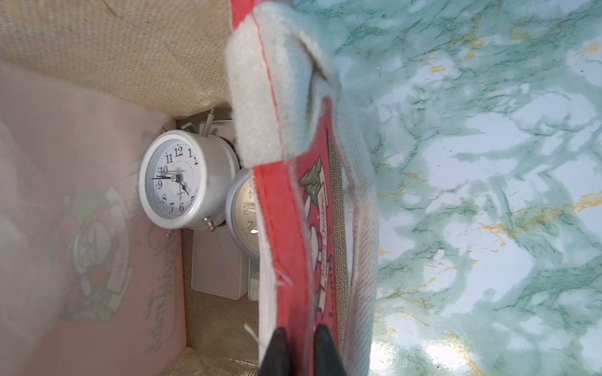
[request] Please tell me the depth of the spot at pixel (470, 166) as seen from the camera.
[reply] 28.9 cm
[request] Distance of the spot at pixel (460, 60) from the lens?
[reply] 28.9 cm
[request] Compare the depth of the spot at pixel (595, 217) and the spot at pixel (1, 152); which is closer to the camera?
[reply] the spot at pixel (1, 152)
